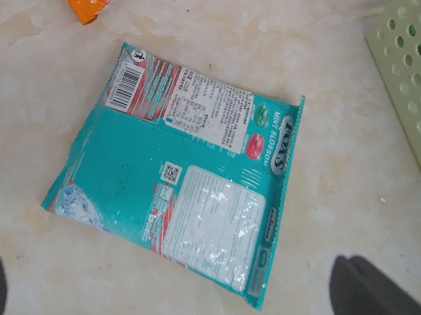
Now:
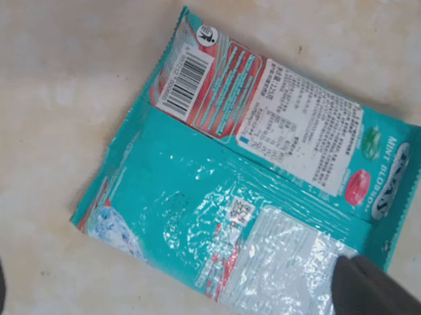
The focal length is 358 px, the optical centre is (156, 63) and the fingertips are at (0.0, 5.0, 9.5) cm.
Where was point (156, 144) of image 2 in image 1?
[106, 130]
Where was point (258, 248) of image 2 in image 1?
[187, 200]
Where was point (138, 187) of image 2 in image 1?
[94, 164]
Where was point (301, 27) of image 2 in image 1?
[209, 51]
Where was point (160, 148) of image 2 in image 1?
[109, 133]
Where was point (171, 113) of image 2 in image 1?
[116, 108]
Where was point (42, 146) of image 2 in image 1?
[19, 153]
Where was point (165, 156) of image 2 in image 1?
[113, 138]
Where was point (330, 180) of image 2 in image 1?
[234, 142]
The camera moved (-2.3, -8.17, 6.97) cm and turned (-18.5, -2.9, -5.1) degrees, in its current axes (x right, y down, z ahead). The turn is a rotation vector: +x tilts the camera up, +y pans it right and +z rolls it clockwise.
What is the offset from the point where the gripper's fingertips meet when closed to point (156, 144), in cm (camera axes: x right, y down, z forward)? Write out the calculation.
Same point in image 1: (106, 130)
Lens distortion: small
Without the rotation = (106, 130) rotated by (18.5, 2.9, 5.1) degrees = (124, 10)
Disparity in y = 10 - 144 = -134 px
Pixels from centre = 10 - 63 = -53 px
Depth = (focal length * move down - pixels from centre * move ahead) / disparity = (358 * (-8.17) - (-53) * 6.97) / (-134) = (-2924.86 - (-369.41)) / (-134) = -2555.45 / (-134) = 19.1 cm
Right of the camera ~ 0.0 cm
Down from the camera ~ 4.0 cm
From the fingertips = (right, down, depth) - fingertips = (0.0, 4.0, 19.1) - (0.0, 5.0, 9.5) = (0.0, -1.0, 9.6) cm
Between the fingers? no
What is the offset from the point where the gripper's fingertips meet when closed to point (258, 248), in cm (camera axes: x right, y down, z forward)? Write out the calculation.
Same point in image 1: (187, 200)
Lens distortion: small
Without the rotation = (187, 200) rotated by (18.5, 2.9, 5.1) degrees = (196, 82)
Disparity in y = 82 - 248 = -166 px
Pixels from centre = 82 - 63 = 19 px
Depth = (focal length * move down - pixels from centre * move ahead) / disparity = (358 * (-8.17) - 19 * 6.97) / (-166) = (-2924.86 - 132.43) / (-166) = -3057.29 / (-166) = 18.4 cm
Right of the camera ~ 5.2 cm
Down from the camera ~ 8.9 cm
From the fingertips = (right, down, depth) - fingertips = (5.2, 8.9, 18.4) - (0.0, 5.0, 9.5) = (5.2, 3.9, 8.9) cm
Between the fingers? no
